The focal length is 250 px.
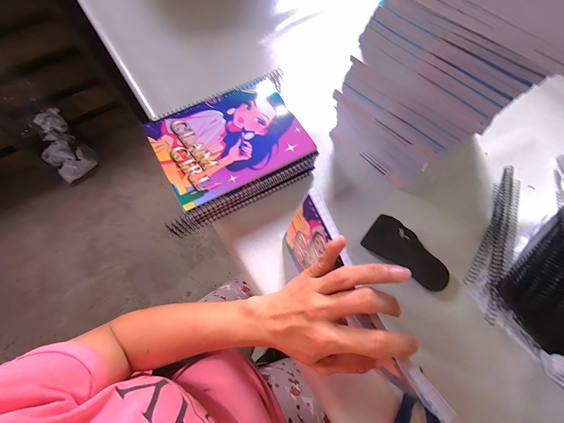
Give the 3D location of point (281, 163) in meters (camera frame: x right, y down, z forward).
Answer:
(0.000, -0.064, 0.341)

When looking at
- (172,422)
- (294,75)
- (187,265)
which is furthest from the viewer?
(187,265)

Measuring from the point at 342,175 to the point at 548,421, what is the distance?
374 millimetres

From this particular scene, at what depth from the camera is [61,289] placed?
1031mm

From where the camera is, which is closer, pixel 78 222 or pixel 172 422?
pixel 172 422

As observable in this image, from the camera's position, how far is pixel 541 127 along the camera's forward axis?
435 millimetres

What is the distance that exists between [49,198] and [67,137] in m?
0.293

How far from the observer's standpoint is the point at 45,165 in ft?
3.530

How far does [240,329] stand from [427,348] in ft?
0.809

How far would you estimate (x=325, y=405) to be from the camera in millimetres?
310

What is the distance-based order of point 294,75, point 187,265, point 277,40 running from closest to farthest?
1. point 277,40
2. point 294,75
3. point 187,265

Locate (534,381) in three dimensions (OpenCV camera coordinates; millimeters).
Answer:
(302, 203, 303)

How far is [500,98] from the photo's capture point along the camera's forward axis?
215mm

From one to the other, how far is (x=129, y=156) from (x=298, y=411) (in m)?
1.233

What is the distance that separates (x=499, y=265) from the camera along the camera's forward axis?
0.341 meters

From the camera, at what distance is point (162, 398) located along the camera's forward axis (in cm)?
22.7

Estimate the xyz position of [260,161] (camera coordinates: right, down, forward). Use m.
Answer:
(-0.029, -0.067, 0.339)

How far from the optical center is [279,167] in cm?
34.1

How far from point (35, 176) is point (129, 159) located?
0.380 metres

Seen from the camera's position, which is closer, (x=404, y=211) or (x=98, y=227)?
(x=404, y=211)

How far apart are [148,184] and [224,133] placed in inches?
38.47

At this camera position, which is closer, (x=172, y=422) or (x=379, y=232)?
(x=172, y=422)

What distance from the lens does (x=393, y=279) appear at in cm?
18.0
